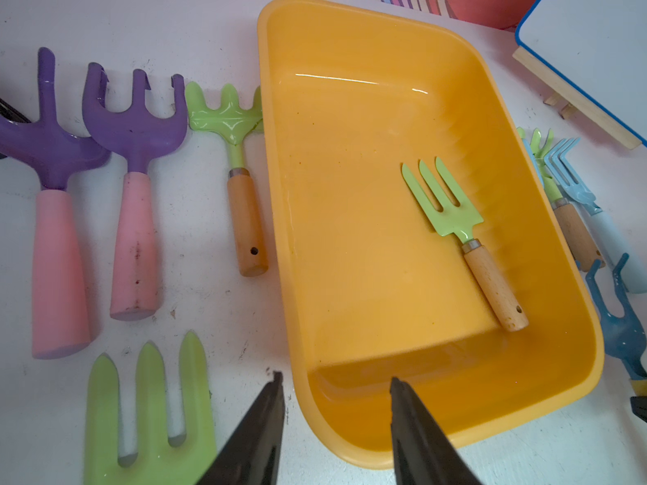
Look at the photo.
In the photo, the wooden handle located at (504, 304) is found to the right of the gripper.
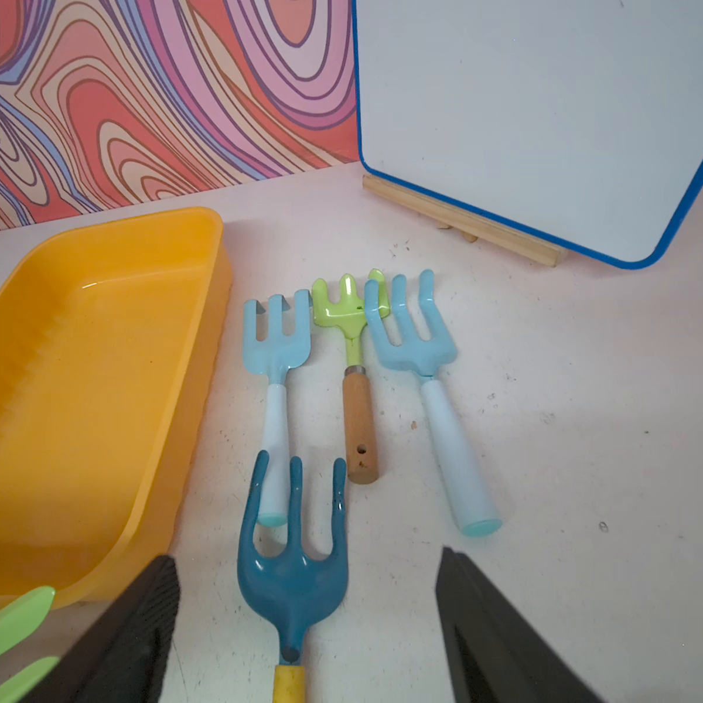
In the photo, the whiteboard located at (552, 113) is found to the right of the gripper.
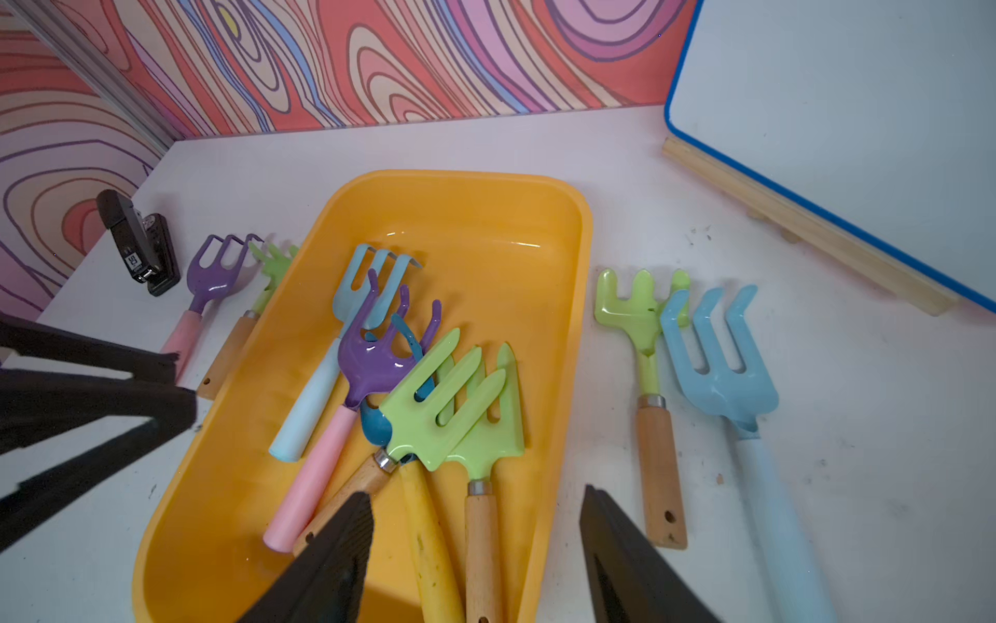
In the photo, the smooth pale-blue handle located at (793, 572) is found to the right of the gripper.
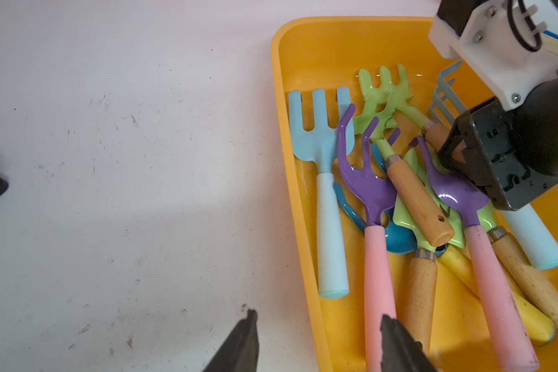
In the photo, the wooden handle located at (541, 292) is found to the right of the gripper.
